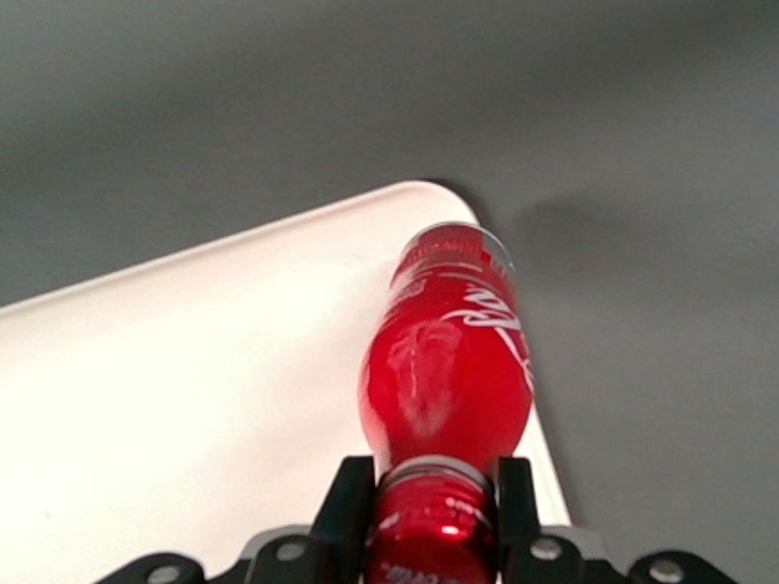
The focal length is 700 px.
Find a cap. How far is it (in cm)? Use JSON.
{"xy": [431, 545], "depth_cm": 13.0}
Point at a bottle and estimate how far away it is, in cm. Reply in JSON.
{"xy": [448, 383], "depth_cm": 17.9}
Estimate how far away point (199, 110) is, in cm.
37.7
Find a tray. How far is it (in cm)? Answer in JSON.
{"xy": [159, 406], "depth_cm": 40.5}
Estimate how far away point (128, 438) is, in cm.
40.9
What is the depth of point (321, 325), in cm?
39.2
